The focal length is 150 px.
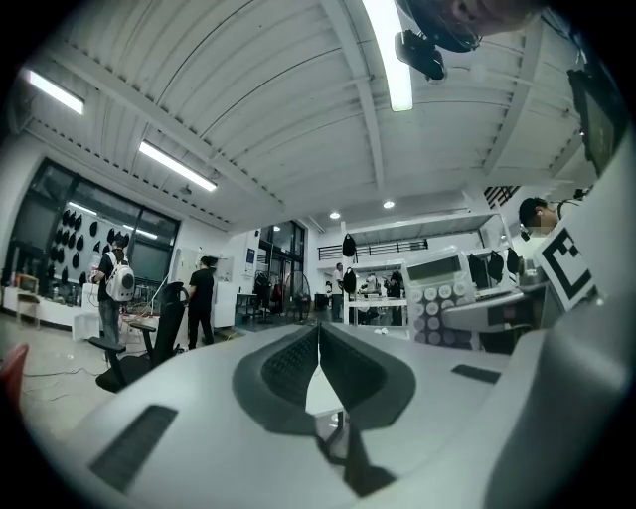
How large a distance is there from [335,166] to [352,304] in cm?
190.2

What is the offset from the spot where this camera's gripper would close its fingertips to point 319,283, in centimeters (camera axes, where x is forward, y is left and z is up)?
(668.7, -8.6, -138.6)

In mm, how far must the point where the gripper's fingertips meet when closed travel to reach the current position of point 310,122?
1959

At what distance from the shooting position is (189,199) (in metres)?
2.529

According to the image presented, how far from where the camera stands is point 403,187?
2.165 metres

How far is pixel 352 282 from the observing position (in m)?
1.529

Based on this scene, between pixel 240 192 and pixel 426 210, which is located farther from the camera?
pixel 426 210

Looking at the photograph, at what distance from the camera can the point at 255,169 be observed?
2.020 metres

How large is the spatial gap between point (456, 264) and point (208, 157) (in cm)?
240.9

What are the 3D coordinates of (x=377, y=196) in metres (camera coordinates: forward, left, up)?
(2.328, -1.000, 0.946)

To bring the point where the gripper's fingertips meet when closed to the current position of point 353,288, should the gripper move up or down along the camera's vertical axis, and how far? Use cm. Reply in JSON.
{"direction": "down", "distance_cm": 33.0}

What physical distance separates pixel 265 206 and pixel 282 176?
40.22 inches

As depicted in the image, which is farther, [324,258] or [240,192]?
[324,258]

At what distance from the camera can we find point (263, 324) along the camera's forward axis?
3.510 metres

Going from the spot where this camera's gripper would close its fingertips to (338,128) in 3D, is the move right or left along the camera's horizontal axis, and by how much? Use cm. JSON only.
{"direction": "right", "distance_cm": 23.4}

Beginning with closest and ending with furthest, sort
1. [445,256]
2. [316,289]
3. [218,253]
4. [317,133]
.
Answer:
[445,256] < [317,133] < [218,253] < [316,289]

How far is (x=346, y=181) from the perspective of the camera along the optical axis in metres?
2.330

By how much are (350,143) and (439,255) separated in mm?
2032

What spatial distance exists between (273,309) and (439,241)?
24.483 ft

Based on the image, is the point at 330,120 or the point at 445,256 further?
the point at 330,120

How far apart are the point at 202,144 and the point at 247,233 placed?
126.87 inches

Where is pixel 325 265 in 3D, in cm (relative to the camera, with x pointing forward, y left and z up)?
(664.7, -35.7, -59.5)

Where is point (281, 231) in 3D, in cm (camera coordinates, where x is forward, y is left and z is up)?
(579.5, 141.2, 85.2)

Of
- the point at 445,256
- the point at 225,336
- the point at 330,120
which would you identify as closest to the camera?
the point at 445,256

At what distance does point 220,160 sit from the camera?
1642mm

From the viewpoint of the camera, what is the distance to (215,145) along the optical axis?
149.6 cm

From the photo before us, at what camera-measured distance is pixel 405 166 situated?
189.4cm
